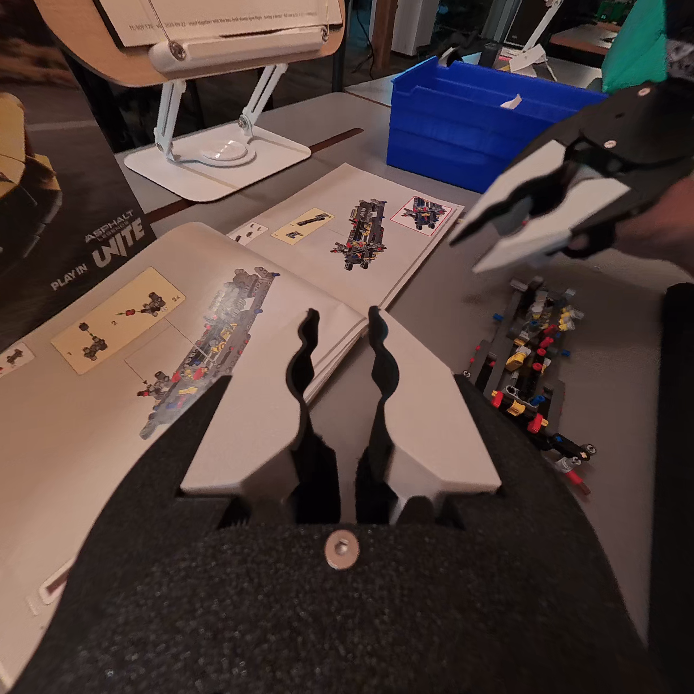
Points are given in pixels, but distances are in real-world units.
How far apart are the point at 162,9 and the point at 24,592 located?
1.338 ft

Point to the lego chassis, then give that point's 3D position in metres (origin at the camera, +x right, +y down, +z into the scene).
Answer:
[529, 372], at (0.133, 0.018, 0.212)

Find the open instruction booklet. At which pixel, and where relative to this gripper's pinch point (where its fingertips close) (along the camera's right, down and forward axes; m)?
(232, 300), offset (-0.096, -0.025, 0.092)

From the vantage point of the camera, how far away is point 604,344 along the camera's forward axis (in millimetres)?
276

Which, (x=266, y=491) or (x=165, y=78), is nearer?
(x=266, y=491)

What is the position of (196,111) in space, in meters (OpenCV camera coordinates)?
(-0.639, -0.999, 1.236)

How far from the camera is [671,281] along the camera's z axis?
34.5 centimetres

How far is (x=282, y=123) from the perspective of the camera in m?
0.526

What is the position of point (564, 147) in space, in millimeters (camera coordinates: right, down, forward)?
(162, -148, 216)

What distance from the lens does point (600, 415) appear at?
0.231 metres

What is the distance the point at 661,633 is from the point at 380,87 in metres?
0.967

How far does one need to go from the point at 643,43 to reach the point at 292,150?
1.091 metres

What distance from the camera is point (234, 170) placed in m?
0.401

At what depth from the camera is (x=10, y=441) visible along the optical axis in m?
0.179

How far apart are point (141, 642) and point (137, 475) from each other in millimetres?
33

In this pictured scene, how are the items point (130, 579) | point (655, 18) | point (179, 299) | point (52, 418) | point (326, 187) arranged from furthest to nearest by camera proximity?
point (655, 18), point (326, 187), point (179, 299), point (52, 418), point (130, 579)

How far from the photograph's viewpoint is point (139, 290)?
24.1 centimetres

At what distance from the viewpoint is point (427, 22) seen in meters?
3.868

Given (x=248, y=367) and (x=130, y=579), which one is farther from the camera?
(x=248, y=367)
